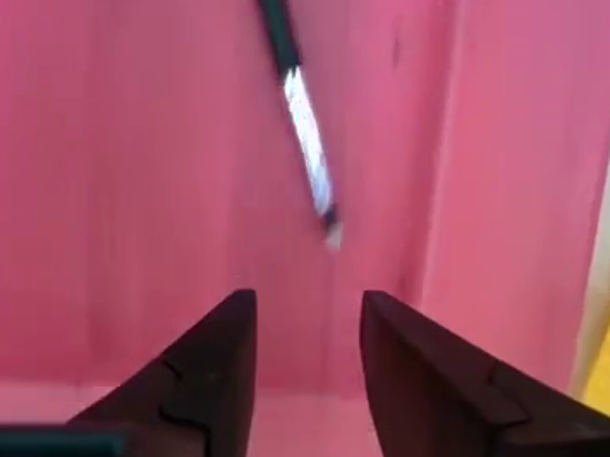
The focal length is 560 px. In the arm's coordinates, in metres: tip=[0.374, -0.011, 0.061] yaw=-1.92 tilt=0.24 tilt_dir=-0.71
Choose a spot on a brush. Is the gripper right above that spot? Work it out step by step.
Brush: at (282, 33)
Spot straight below the gripper: (272, 244)
Error right in the picture ≈ 0.002 m
Error up in the picture ≈ 0.065 m
Picture right, in the arm's axes = (cos(yaw), sin(yaw)) = (cos(-1.92), sin(-1.92)) = (-0.342, -0.940)
Picture up, in the arm's axes = (-sin(yaw), cos(yaw)) = (0.940, -0.342)
Move = error right × picture right + error up × picture up = 0.002 × (-0.342, -0.940) + 0.065 × (0.940, -0.342) = (0.060, -0.024) m
Goal = tip + move = (0.374, -0.011) + (0.060, -0.024) = (0.434, -0.035) m
Length of the move = √(0.060² + (-0.024)²) = 0.065 m
Lined up (within 0.02 m)? 0.065 ≥ 0.02, so no
